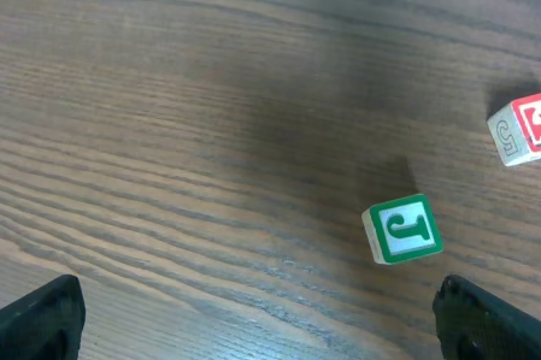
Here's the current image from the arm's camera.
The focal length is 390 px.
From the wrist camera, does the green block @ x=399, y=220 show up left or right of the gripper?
right

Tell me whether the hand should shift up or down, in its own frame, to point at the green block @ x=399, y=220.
down

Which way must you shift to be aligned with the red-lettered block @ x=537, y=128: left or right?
right

